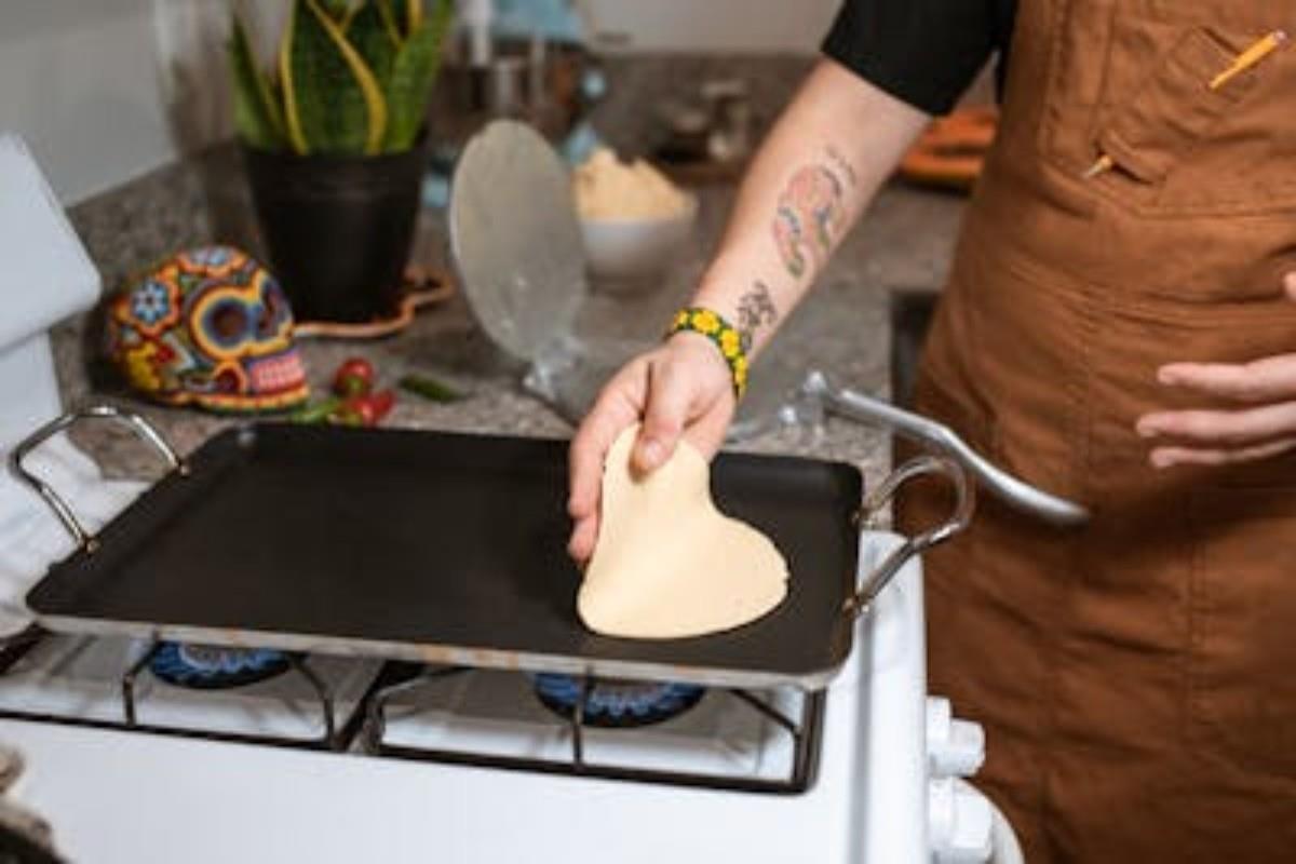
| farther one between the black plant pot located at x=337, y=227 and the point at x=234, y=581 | The black plant pot located at x=337, y=227. |
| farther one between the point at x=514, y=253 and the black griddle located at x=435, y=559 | The point at x=514, y=253. |
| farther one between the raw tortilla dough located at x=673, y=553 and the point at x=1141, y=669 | The point at x=1141, y=669. |
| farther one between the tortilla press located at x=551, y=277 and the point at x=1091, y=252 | The tortilla press located at x=551, y=277. |
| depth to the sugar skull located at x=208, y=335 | 160 cm. |
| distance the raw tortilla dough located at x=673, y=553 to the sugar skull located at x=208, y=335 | 44 cm. |
